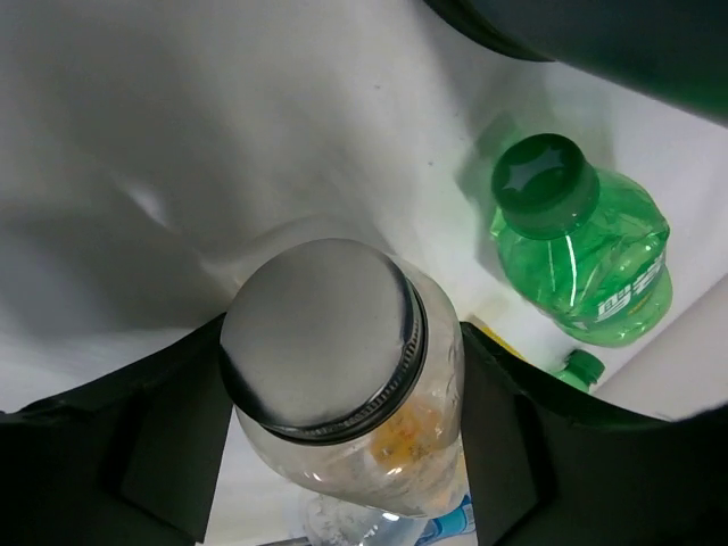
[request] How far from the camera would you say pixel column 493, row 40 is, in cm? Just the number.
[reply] 12.6
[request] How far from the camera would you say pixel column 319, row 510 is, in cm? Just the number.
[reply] 31.4
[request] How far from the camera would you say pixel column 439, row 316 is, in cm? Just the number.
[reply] 12.5
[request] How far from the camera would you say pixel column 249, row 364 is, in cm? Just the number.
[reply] 11.3
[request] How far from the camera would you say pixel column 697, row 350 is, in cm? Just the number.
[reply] 59.5
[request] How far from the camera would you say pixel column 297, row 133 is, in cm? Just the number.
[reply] 11.9
